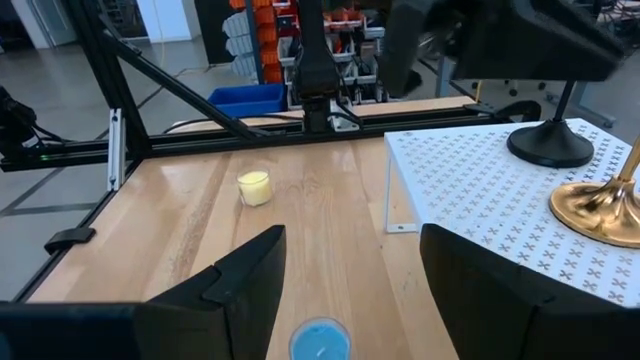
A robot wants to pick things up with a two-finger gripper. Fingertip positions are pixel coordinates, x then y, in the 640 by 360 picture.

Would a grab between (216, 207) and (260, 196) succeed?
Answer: No

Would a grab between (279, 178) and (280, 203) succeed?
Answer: No

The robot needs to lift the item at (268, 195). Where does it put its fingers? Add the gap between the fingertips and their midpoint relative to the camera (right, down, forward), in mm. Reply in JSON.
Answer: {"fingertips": [[235, 199], [278, 189]], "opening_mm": 67, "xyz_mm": [-100, 19, 508]}

